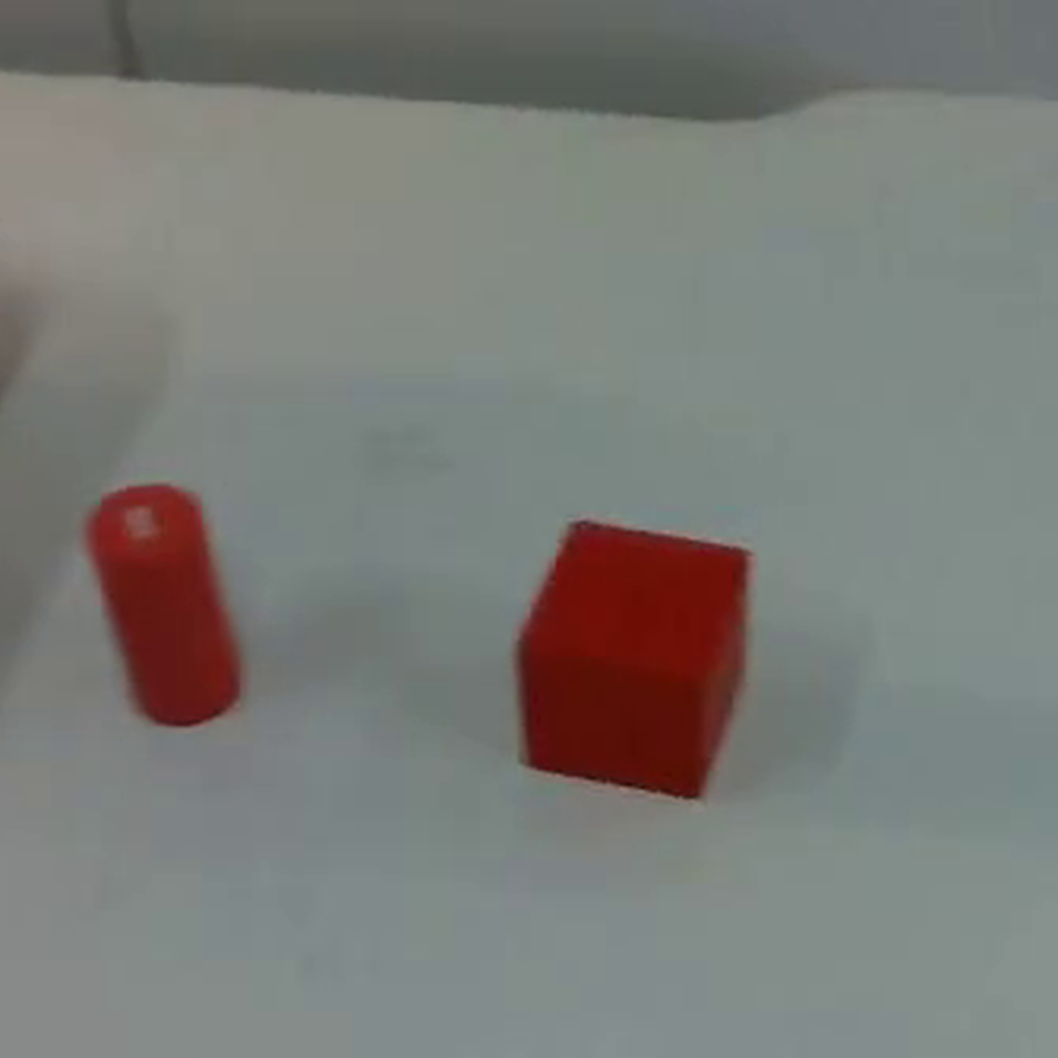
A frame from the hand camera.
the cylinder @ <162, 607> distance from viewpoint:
48.7 cm.
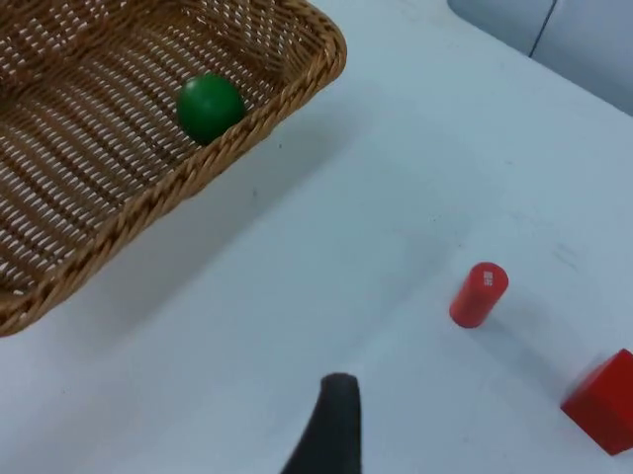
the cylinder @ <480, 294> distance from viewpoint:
44.7 cm.
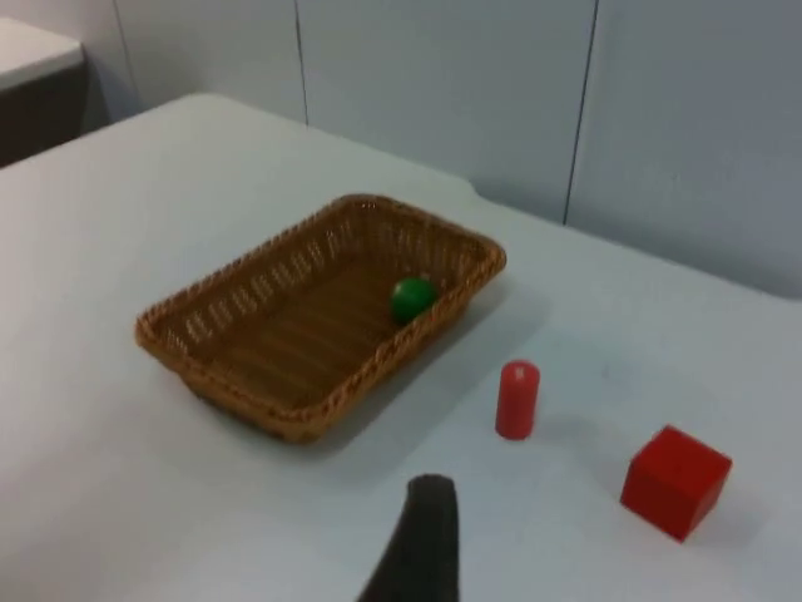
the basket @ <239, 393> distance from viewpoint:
54.5 cm.
